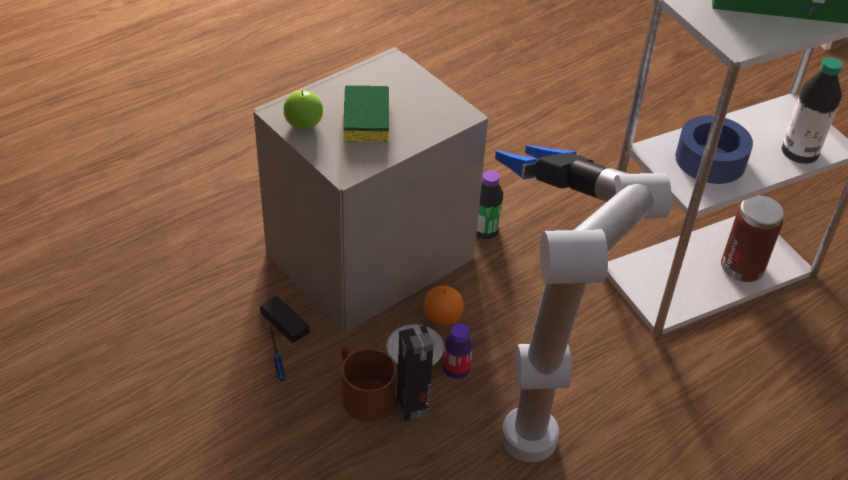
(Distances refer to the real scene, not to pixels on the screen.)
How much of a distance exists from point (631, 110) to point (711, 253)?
422 millimetres

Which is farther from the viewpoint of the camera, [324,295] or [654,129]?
[654,129]

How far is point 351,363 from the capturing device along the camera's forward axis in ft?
5.870

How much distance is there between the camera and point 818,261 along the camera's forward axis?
6.619ft

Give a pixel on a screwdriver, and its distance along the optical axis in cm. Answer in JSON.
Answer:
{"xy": [277, 361], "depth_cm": 184.7}

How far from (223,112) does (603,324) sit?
0.926 meters

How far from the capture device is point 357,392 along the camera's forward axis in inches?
68.21

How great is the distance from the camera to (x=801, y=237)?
2124 millimetres

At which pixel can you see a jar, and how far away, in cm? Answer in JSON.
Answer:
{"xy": [752, 238], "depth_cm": 193.4}

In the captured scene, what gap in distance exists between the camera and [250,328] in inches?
75.24

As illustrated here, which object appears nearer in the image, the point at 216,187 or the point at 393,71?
the point at 393,71

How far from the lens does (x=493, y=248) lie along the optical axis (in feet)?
6.796

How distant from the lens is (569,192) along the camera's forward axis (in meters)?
2.190

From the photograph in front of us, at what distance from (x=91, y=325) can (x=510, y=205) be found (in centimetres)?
81.0

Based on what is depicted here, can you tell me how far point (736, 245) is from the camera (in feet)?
6.455

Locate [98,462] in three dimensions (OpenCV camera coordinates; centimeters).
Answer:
(-50.2, 34.3, 170.9)

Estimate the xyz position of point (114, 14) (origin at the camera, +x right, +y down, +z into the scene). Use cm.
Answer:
(-71.6, -52.1, 256.3)

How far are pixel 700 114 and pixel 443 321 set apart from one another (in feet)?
2.777
